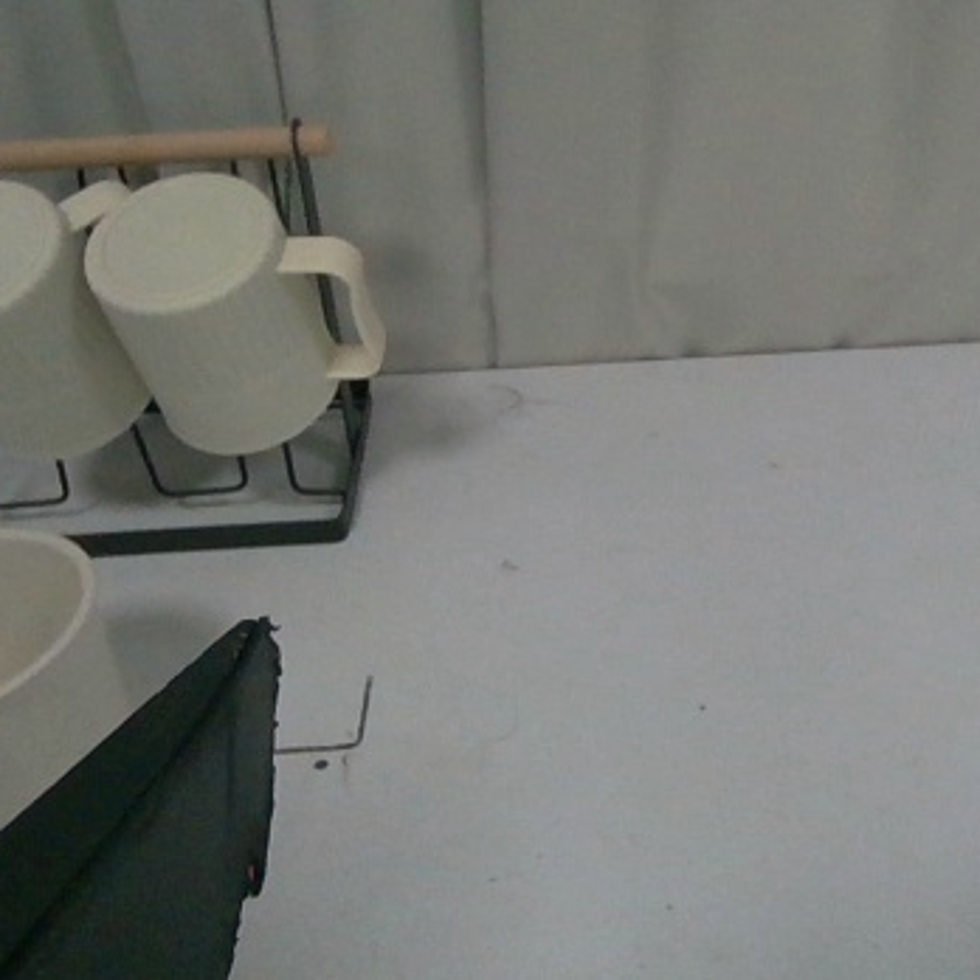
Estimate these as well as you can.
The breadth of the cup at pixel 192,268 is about 9.2 centimeters.
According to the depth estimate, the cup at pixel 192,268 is 42.3 centimeters from the camera.
